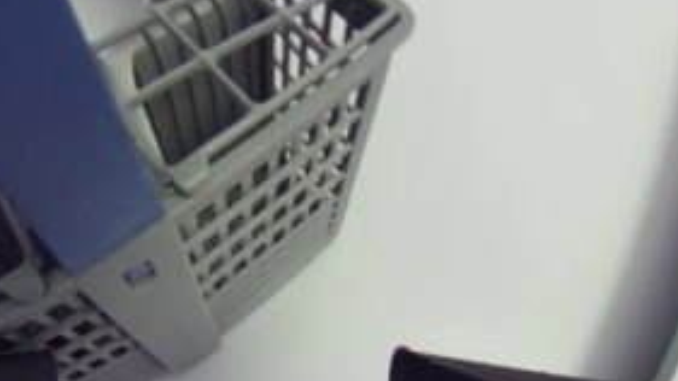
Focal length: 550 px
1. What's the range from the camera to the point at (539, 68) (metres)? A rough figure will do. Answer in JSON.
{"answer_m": 0.27}
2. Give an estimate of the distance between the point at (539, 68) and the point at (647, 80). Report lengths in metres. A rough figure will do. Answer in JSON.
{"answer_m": 0.08}
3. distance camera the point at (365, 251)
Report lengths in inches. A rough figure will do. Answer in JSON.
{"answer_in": 8}
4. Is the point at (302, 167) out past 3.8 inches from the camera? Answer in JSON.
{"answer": true}
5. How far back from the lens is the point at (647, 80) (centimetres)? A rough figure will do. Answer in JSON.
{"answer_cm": 28}
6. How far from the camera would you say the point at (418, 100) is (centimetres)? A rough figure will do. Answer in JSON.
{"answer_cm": 25}
